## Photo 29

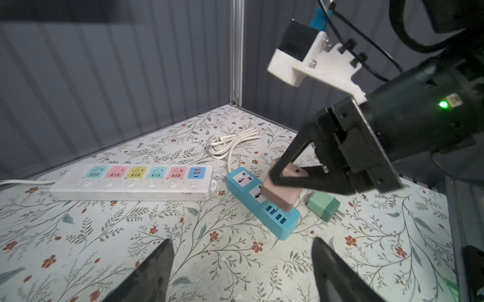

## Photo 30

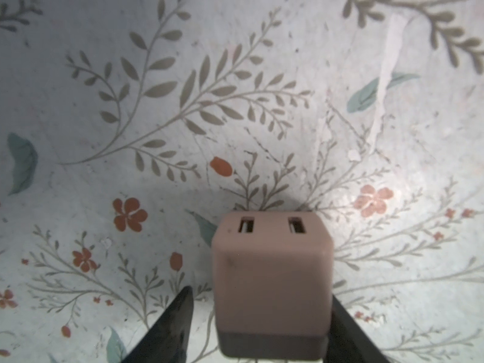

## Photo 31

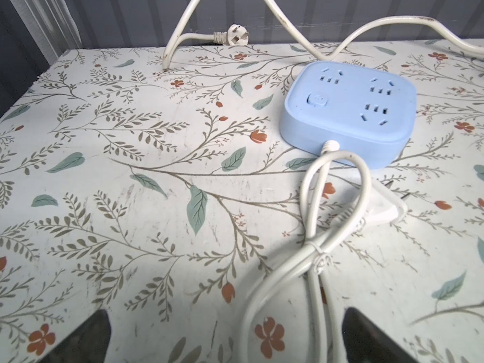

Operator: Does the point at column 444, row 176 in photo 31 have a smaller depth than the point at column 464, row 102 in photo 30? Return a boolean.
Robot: false
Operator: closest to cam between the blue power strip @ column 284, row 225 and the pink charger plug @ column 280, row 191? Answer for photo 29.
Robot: the pink charger plug
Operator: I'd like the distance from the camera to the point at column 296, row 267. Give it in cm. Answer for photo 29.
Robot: 26 cm
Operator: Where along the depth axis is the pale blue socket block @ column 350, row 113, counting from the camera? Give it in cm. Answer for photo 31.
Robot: 19 cm
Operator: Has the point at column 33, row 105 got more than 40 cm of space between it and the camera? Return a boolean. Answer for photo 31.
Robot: false
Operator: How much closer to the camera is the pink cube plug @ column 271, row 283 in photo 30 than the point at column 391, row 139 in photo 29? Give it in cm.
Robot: 6 cm
